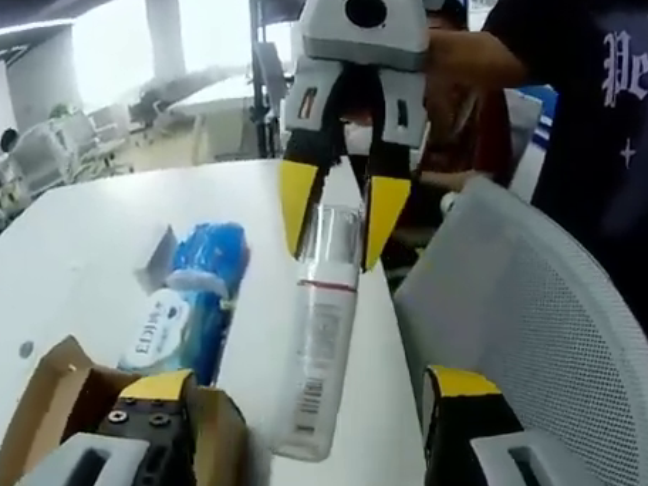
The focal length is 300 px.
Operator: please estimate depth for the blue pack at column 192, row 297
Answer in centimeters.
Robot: roughly 33.5 cm
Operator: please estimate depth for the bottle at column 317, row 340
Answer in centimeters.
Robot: roughly 12.1 cm
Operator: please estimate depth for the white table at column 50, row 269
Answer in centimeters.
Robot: roughly 45.2 cm
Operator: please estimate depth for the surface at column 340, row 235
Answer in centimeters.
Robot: roughly 14.0 cm
